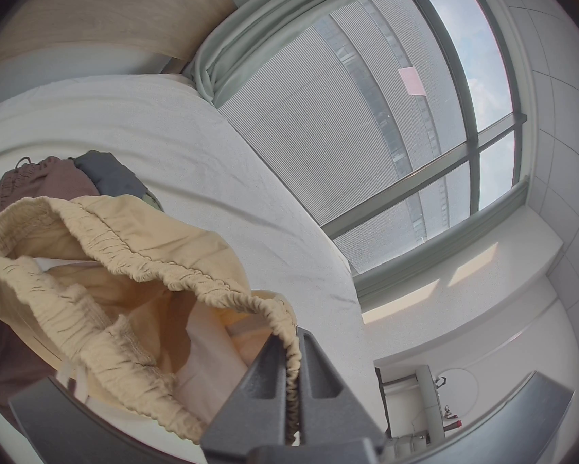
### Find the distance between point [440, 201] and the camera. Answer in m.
Depth: 1.348 m.

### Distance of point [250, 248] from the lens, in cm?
Close to 53.1 cm.

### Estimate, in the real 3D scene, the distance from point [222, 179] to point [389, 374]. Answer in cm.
It's about 276.8 cm.

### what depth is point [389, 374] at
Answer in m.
1.679 m from the camera.

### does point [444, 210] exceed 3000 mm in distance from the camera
no

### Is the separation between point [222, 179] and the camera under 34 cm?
no

